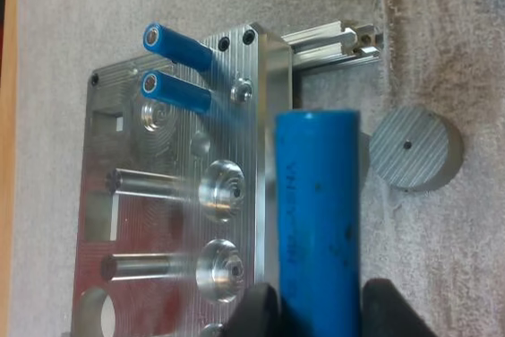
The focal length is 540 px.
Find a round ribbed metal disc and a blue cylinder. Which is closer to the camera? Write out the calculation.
Round ribbed metal disc: pixel (416, 147), depth ≈ 31.9 cm
Blue cylinder: pixel (317, 142), depth ≈ 9.2 cm
Compare the depths: 9.2 < 31.9
Closer: blue cylinder
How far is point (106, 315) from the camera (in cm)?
43.6
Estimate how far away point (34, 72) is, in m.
0.620
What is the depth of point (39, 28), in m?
0.626
